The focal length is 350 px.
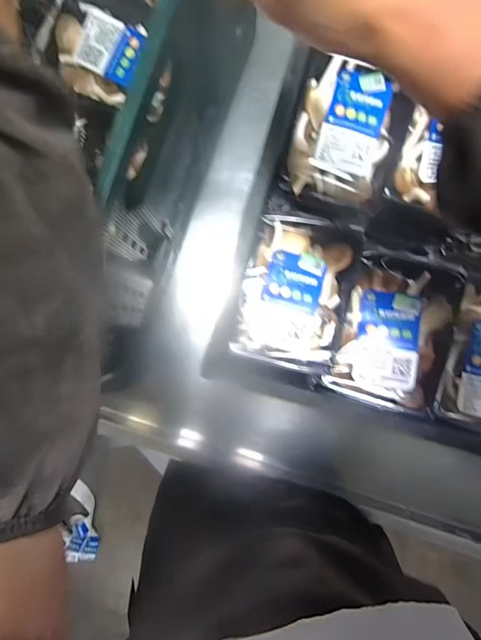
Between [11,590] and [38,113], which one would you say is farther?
[38,113]

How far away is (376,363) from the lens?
36.9cm

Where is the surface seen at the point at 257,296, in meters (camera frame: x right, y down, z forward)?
(0.017, -0.025, 0.369)

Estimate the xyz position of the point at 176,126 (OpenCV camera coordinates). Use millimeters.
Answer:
(-71, -212, 388)

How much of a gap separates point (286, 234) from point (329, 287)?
7.4 centimetres

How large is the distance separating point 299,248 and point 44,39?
0.384 metres

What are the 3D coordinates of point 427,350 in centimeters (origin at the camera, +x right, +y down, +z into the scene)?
(19.7, 3.2, 37.3)

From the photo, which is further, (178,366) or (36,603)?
(178,366)

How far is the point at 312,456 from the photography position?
817mm

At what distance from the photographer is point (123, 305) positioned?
39.4cm

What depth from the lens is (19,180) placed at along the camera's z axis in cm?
17.7

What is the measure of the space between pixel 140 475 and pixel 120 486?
3.34 inches

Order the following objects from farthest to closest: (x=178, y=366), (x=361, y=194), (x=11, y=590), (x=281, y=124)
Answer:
1. (x=178, y=366)
2. (x=361, y=194)
3. (x=281, y=124)
4. (x=11, y=590)

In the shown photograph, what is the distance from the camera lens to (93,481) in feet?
4.536

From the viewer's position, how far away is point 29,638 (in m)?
0.139

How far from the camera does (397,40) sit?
163mm

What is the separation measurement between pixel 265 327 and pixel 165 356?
484mm

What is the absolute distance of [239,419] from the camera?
0.855 meters

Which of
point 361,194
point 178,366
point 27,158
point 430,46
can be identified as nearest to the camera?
point 430,46

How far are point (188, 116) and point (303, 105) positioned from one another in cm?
13.2

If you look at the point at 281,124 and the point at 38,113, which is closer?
the point at 38,113

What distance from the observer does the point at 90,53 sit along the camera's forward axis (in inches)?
15.39

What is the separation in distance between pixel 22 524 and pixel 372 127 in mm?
428
